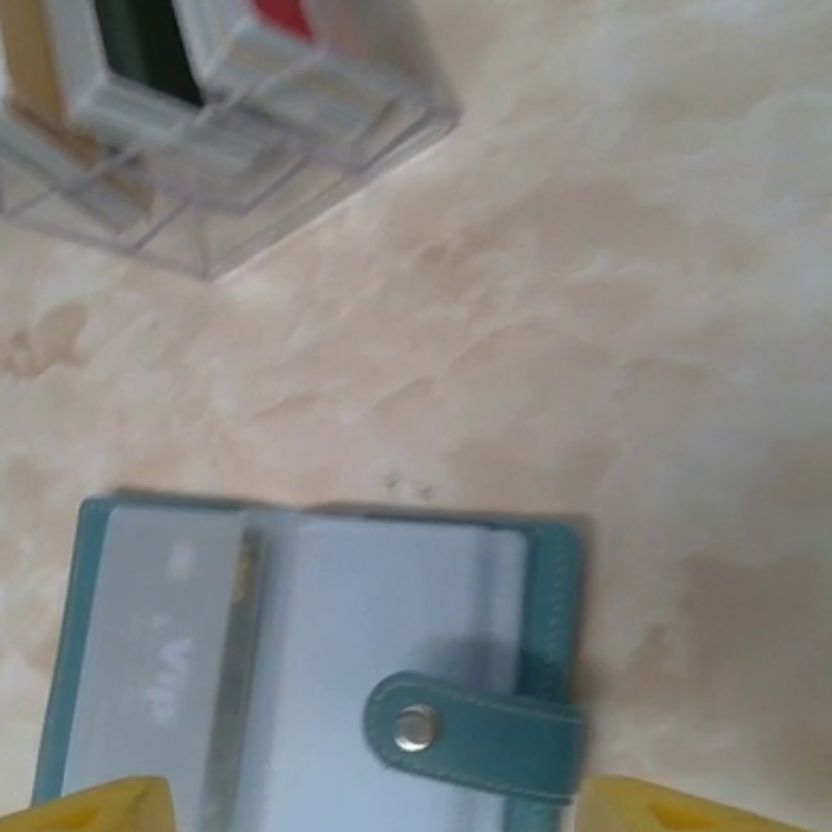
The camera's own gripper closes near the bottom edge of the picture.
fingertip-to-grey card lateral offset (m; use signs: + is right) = -0.06
